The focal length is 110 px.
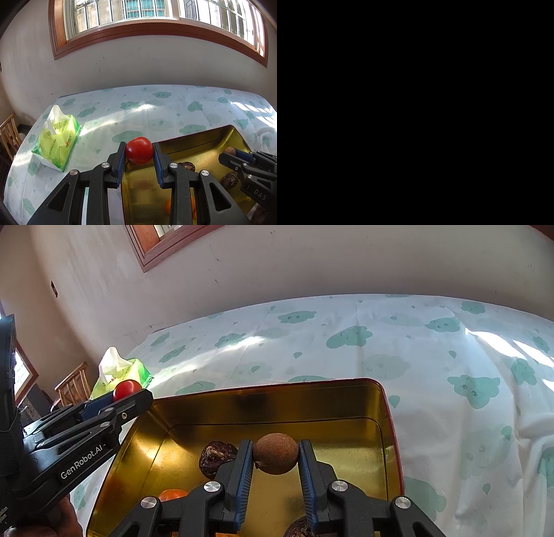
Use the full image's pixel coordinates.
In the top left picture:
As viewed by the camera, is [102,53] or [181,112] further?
[102,53]

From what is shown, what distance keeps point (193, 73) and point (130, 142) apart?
0.536 metres

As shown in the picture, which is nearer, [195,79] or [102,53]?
[102,53]

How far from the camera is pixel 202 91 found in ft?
1.237

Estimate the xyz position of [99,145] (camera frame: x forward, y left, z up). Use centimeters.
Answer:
(22.4, 9.0, -6.3)

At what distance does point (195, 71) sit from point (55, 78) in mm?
908

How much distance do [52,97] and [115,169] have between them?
94.9cm

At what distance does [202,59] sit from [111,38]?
46.4 cm

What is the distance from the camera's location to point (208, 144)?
19.4 centimetres

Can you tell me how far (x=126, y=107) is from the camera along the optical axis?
1.062 feet

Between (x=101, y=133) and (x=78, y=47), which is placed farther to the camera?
(x=78, y=47)

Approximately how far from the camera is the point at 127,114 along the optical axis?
0.971ft

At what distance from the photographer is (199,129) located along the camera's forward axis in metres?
0.233

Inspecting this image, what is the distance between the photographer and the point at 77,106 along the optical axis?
0.365 m

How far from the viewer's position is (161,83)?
0.541 meters

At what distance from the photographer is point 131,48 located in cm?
43.5

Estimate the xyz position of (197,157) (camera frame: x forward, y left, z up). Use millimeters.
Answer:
(177, -115, -80)
